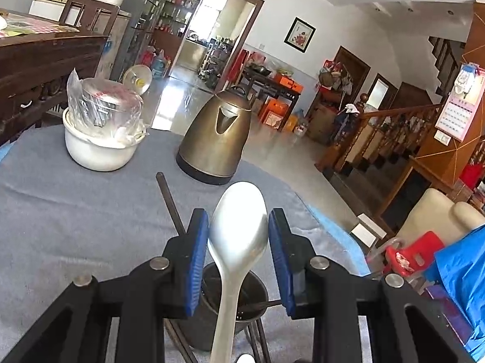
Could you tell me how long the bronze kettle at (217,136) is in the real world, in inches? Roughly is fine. 9 inches
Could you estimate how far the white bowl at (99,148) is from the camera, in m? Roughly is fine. 0.42 metres
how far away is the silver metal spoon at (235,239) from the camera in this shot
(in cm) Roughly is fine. 12 centimetres
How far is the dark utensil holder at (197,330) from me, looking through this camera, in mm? 227 millimetres
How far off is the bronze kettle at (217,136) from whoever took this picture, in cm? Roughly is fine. 57 centimetres
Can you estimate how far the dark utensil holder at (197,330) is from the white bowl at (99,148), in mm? 348 millimetres
